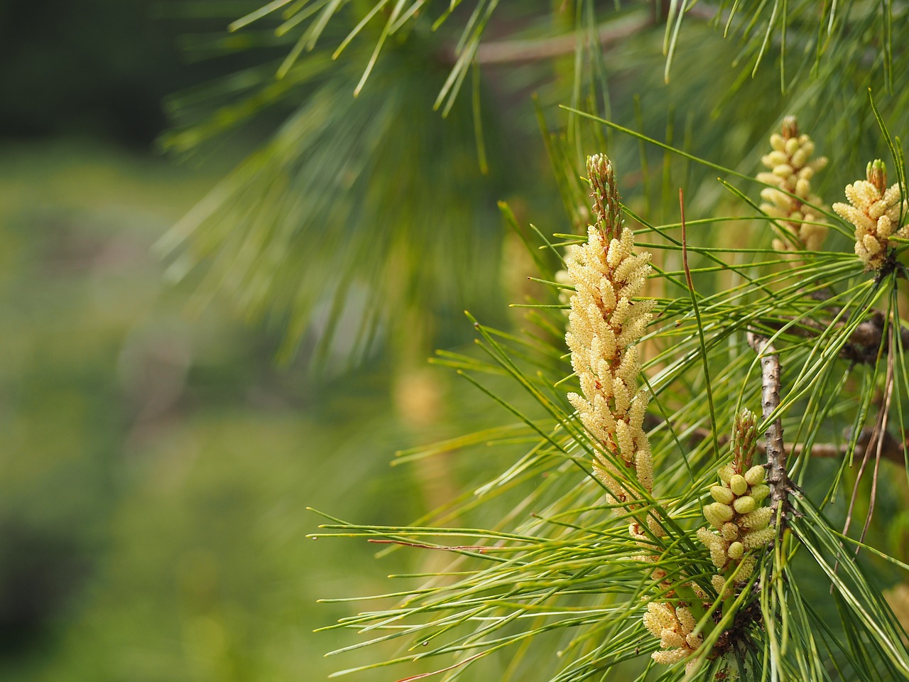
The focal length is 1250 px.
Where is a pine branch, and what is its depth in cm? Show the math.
Position in the image: (775, 426)
Opposite edges: (763, 337), (781, 532)
Span in pixels = √((781 - 763)² + (532 - 337)²) = 196 px
Physical span ≈ 6.4 cm
Distance from the camera = focal length × physical span / span in pixels = 1250 × 6.4 / 196 = 40.8 cm
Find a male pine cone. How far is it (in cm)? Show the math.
Position in the image: (609, 343)
Opposite edges: (598, 155), (633, 534)
Span in pixels = √((633 - 598)² + (534 - 155)²) = 381 px
Physical span ≈ 11.8 cm
Distance from the camera = focal length × physical span / span in pixels = 1250 × 11.8 / 381 = 38.7 cm
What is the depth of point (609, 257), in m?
0.385
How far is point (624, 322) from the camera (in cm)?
39.1
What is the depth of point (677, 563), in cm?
39.0
